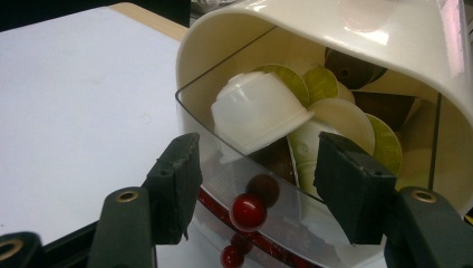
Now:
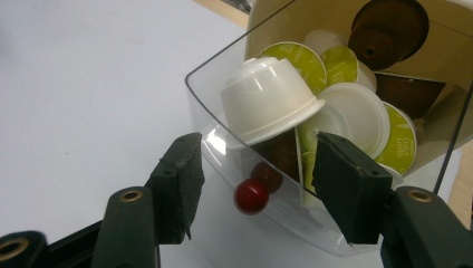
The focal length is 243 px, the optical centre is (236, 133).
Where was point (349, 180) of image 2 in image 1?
on the gripper
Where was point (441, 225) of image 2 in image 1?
on the gripper
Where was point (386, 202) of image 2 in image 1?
on the gripper
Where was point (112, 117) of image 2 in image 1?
[61, 174]
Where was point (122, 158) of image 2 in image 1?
[69, 223]
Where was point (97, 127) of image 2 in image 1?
[43, 188]
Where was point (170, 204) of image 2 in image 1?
on the gripper
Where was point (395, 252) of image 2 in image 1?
on the gripper
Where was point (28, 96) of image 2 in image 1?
out of view
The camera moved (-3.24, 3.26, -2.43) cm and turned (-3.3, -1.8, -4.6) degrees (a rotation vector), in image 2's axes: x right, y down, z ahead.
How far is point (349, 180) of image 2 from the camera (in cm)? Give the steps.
Match in image 1: it moves with the camera, so can't triangulate
Depth ≈ 7.6 cm
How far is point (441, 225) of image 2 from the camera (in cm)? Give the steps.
Match in image 1: it moves with the camera, so can't triangulate
Depth ≈ 5.5 cm
